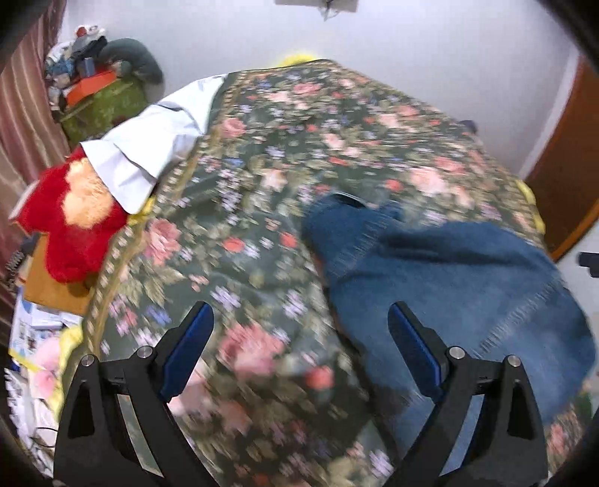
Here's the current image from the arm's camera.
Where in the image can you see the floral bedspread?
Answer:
(262, 157)
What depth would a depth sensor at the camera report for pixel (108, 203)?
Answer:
Approximately 26.4 cm
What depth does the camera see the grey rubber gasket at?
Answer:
No grey rubber gasket visible
